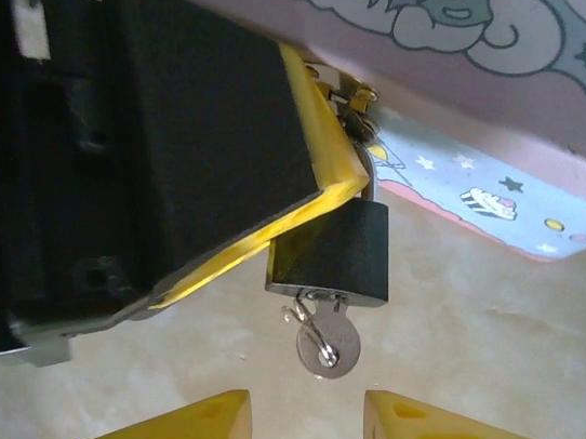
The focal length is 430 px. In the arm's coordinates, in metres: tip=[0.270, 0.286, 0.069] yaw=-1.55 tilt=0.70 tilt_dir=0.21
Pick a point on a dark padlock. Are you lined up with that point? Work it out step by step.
Dark padlock: at (332, 252)
Spot straight below the gripper: (333, 390)
Offset right in the image ≈ 0.006 m
Offset up in the image ≈ 0.037 m
Image right, in the arm's axes = (cos(yaw), sin(yaw)) = (cos(-1.55), sin(-1.55)) = (0.021, -1.000)
Image up, in the arm's axes = (-sin(yaw), cos(yaw)) = (1.000, 0.021)
Move = offset right * image right + offset up * image up = 0.006 * (0.021, -1.000) + 0.037 * (1.000, 0.021) = (0.037, -0.005) m
Goal = tip + move = (0.270, 0.286) + (0.037, -0.005) = (0.307, 0.281) m
Distance to move = sqrt(0.037^2 + (-0.005)^2) = 0.037 m
Lined up (within 0.02 m)? 0.037 >= 0.02, so no
